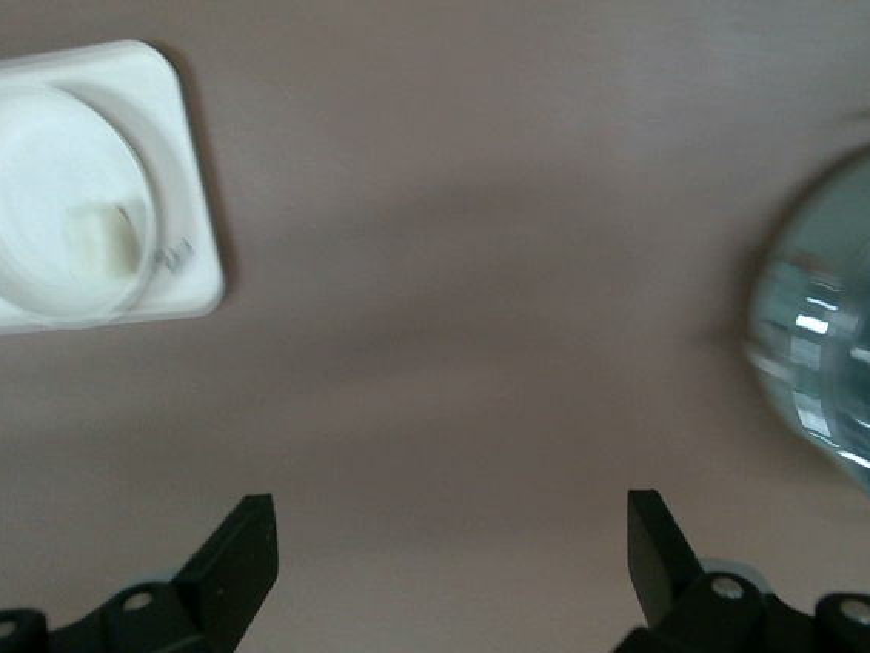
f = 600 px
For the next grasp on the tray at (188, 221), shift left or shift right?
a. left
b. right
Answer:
a. left
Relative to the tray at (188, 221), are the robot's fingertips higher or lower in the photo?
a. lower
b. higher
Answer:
a. lower
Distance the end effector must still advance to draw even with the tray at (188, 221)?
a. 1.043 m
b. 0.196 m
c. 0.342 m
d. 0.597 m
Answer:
c. 0.342 m
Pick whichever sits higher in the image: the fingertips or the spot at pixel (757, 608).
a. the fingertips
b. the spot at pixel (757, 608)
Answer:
a. the fingertips
